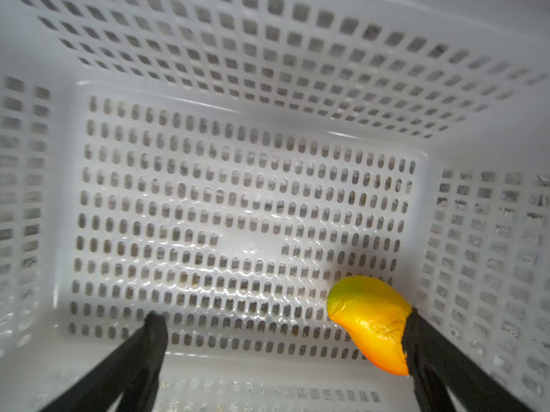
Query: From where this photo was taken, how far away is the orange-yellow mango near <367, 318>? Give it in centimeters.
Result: 16.3 centimetres
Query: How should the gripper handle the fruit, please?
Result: Please grip it gently around its sides so that it isn't bruised or squashed.
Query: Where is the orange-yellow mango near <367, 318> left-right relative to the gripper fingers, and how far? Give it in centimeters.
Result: 5.7 centimetres right
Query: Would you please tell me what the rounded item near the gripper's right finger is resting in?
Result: It is resting in a white container with holes in it.
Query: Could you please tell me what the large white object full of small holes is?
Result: A plastic basket or crate
